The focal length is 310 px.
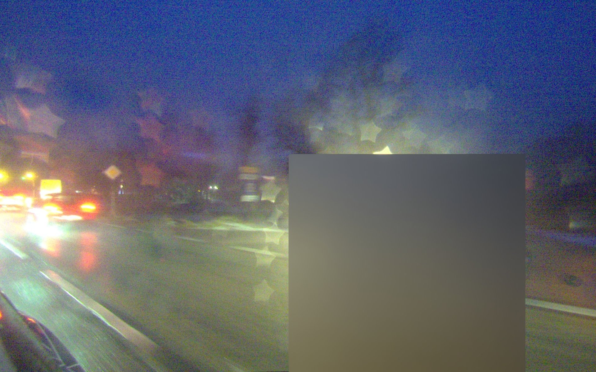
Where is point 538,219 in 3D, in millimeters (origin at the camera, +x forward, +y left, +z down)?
(20144, -15909, 2214)

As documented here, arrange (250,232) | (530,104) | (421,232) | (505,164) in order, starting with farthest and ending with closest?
(505,164) → (530,104) → (250,232) → (421,232)

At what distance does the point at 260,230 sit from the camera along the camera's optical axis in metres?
12.0

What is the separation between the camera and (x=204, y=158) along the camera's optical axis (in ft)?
79.6

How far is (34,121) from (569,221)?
4168 cm

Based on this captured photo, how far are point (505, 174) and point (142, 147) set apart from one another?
1240 inches

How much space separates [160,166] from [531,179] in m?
28.4

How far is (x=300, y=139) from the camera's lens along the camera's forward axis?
2374 centimetres

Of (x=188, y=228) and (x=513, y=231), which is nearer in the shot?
(x=188, y=228)

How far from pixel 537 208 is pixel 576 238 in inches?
273

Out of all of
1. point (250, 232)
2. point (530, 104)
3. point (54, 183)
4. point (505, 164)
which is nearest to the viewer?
point (250, 232)

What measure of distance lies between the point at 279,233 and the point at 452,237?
7.34m

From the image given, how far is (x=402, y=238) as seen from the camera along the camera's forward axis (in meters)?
8.99

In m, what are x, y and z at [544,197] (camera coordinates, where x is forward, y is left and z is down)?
(20.12, -16.28, 0.80)

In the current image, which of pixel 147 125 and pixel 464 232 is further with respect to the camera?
pixel 147 125

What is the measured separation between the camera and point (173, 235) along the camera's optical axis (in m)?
10.4

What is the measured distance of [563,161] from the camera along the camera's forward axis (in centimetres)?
1942

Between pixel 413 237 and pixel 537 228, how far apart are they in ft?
45.8

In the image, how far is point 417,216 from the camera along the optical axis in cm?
975

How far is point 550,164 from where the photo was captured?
1993 cm

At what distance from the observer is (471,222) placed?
991 inches

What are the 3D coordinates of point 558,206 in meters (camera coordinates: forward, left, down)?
(19.99, -17.11, 1.39)

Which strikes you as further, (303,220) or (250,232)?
(303,220)
